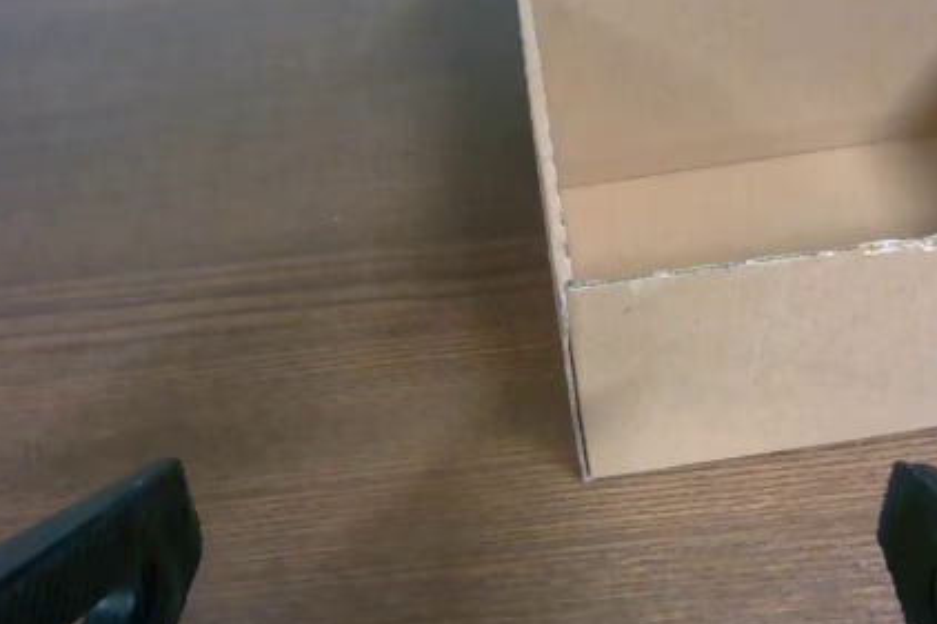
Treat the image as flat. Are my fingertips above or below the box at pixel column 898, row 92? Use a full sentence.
The fingertips appear below the box at pixel column 898, row 92 in the image.
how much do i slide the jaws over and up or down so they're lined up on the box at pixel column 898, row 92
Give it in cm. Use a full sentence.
Relative to where the gripper currently aims, the box at pixel column 898, row 92 lies 14.3 cm right and 0.2 cm up.
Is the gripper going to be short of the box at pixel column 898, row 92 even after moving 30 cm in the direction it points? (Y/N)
N
